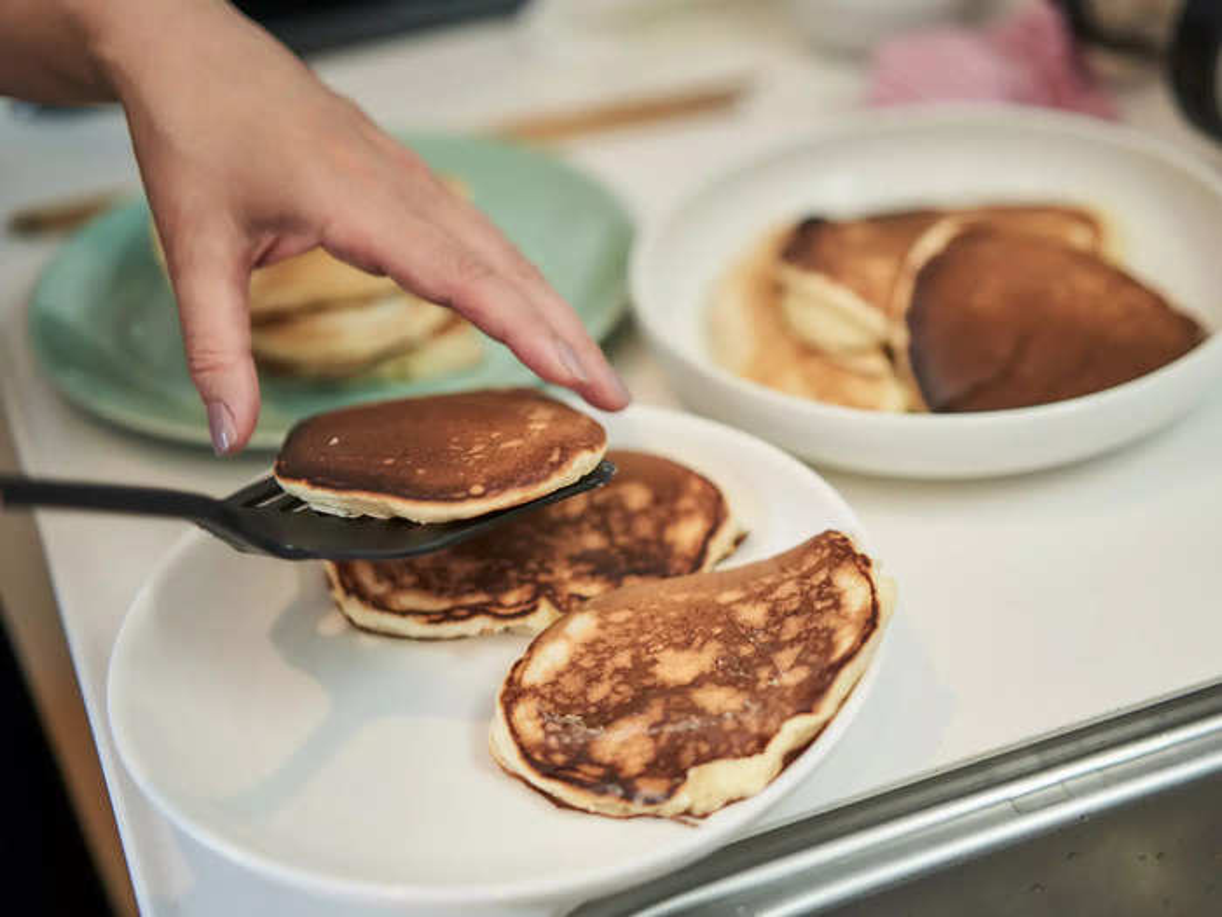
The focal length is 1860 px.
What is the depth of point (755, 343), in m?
0.747
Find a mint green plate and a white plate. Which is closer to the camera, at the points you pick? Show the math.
Mint green plate: at (140, 318), depth ≈ 84.5 cm
White plate: at (398, 717), depth ≈ 59.1 cm
Depths: 59.1 < 84.5
Closer: white plate
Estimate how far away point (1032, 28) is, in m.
0.950
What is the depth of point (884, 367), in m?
0.705
